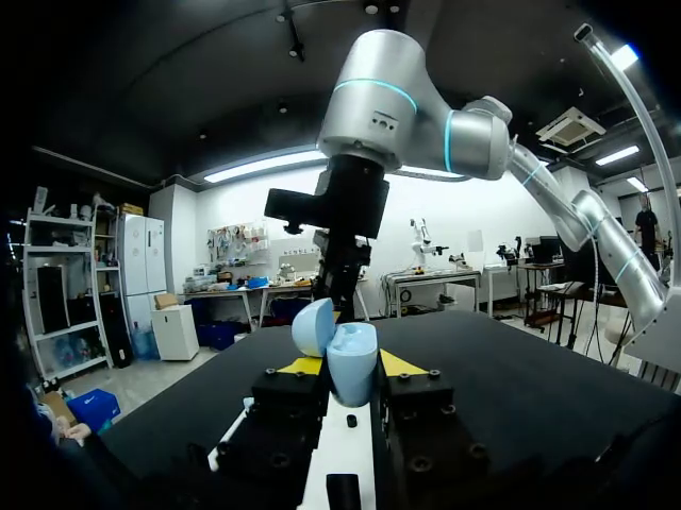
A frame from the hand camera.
Input: Which of point (190,259) and point (187,403) is the camera farther from?
Output: point (190,259)
Input: Of point (247,141) and point (366,122), which sits deeper in the scene?
Output: point (247,141)
Input: Based on this photo, what's the distance between point (190,259) and point (187,403)?
Output: 3.73 metres
